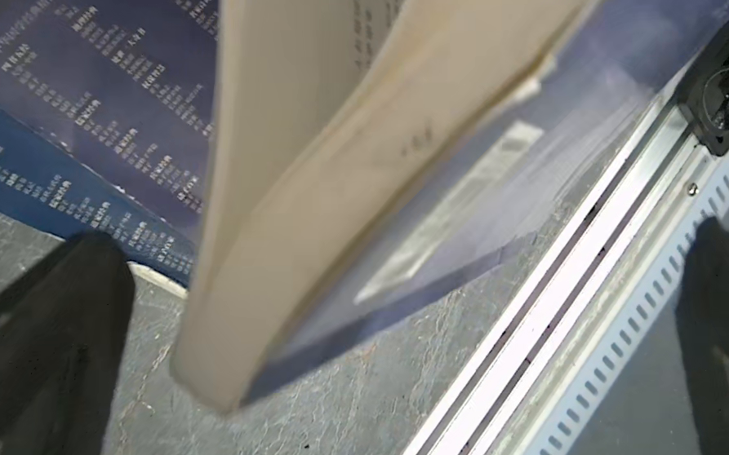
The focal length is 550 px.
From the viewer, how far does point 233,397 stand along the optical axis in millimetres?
94

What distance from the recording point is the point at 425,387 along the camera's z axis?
0.333 meters

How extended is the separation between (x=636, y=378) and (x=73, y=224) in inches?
14.61

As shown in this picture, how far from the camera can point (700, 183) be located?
0.409 m

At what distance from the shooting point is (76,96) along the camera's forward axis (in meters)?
0.220

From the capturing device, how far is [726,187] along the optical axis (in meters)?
0.420

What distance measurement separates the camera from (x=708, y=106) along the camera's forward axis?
381 millimetres

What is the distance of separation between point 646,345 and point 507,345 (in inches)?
4.89

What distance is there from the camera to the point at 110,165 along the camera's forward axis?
22.7cm

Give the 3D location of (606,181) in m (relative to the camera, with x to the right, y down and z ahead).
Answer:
(0.170, -0.031, 0.375)

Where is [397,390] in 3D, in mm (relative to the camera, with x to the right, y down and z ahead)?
(19, 80, 324)

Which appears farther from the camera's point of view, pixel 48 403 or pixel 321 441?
pixel 321 441

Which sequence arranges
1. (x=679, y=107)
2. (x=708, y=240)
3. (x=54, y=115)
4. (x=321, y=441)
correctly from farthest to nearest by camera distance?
(x=679, y=107) > (x=321, y=441) > (x=54, y=115) > (x=708, y=240)

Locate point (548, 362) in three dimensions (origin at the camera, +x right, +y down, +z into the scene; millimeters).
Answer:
(121, 79, 371)

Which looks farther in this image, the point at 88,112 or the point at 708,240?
the point at 88,112

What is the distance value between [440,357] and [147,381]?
0.513 feet

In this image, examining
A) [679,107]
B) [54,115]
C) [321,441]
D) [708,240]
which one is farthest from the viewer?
[679,107]

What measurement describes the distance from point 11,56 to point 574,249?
32.9 cm

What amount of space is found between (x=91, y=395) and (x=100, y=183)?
6.31 inches

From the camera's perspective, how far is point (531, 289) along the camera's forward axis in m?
0.360

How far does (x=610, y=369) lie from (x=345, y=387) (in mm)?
200

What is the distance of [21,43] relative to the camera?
21.3cm
